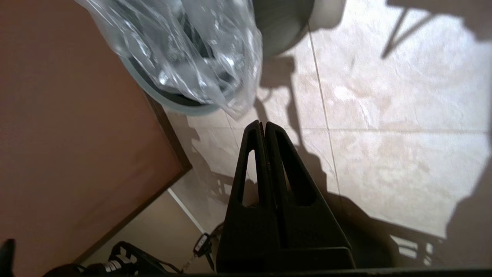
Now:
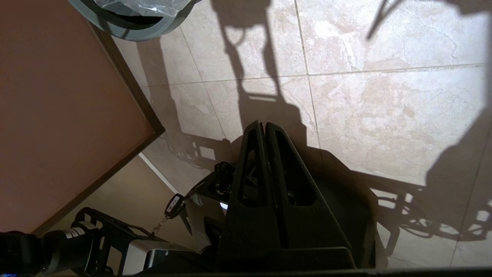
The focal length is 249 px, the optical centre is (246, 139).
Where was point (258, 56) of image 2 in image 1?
[283, 111]
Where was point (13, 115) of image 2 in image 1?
[69, 156]
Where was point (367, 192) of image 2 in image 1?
[387, 239]
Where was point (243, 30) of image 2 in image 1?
[270, 89]
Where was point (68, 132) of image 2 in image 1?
[110, 170]
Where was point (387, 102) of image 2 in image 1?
[402, 158]
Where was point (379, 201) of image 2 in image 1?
[400, 248]
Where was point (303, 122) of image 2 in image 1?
[323, 169]
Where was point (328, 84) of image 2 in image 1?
[347, 138]
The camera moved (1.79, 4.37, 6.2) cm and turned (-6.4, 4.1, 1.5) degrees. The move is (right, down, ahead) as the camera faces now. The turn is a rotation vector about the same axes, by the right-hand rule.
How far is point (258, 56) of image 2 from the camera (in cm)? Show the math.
Same point in image 1: (283, 111)
Lens distortion: small
With the camera's turn undone = (283, 111) rotated by (6.4, -4.1, -1.5) degrees = (264, 82)
Shift in y = 82 - 56 = 26 px
Pixels from centre = 82 - 139 = -57 px
Depth = (focal length * move down - pixels from centre * move ahead) / shift = (249 * 4.37 - (-57) * 6.2) / 26 = (1088.13 - (-353.4)) / 26 = 1441.53 / 26 = 55.4 cm
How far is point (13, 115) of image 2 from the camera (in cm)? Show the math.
Same point in image 1: (69, 156)
Lens distortion: small
With the camera's turn undone = (69, 156) rotated by (6.4, -4.1, -1.5) degrees = (41, 133)
Shift in x = 41 - 13 = 28 px
Pixels from centre = 41 - 246 = -205 px
Depth = (focal length * move right - pixels from centre * move ahead) / shift = (249 * 1.79 - (-205) * 6.2) / 28 = (445.71 - (-1271)) / 28 = 1716.71 / 28 = 61.3 cm
